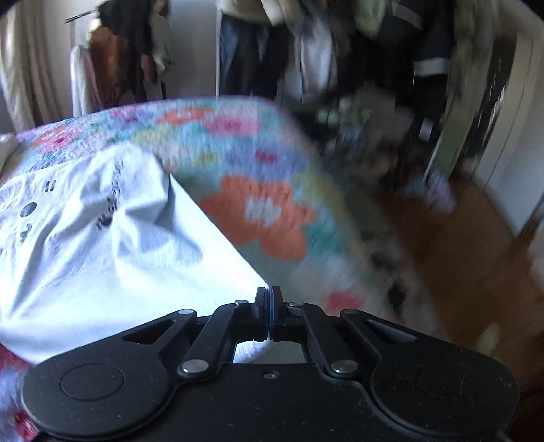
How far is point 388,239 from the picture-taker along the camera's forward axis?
1.23 m

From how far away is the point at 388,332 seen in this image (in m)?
0.07

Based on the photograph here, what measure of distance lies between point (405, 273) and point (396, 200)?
2.196 feet

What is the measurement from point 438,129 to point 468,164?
4.678ft

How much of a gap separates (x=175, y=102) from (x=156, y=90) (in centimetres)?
38.3

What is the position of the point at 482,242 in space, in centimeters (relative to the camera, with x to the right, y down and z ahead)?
(154.0, 4.3, 135.7)

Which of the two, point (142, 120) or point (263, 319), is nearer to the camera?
point (263, 319)

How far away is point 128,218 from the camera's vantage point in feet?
0.99

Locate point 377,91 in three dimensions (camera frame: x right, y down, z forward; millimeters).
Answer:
(616, -829, 1188)

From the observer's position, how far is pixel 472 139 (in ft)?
6.15

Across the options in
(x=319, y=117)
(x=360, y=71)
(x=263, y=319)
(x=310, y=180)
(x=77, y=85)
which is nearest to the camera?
(x=263, y=319)

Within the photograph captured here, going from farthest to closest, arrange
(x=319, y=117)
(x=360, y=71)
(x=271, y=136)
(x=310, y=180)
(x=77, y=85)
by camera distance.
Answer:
1. (x=319, y=117)
2. (x=360, y=71)
3. (x=77, y=85)
4. (x=271, y=136)
5. (x=310, y=180)

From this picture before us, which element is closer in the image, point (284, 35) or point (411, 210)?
point (284, 35)

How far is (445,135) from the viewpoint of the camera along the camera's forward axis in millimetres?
1383

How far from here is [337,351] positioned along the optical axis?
0.06m

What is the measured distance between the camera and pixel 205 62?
116.2cm

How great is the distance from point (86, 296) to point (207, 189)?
0.25 metres

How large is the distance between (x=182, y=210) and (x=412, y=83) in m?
1.38

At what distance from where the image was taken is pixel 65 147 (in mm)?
530

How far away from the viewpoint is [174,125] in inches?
24.26

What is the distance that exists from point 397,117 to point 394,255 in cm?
90.4

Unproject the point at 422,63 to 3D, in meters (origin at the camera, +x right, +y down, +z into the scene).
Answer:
(0.699, -0.791, 0.798)

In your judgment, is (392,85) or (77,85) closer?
(77,85)
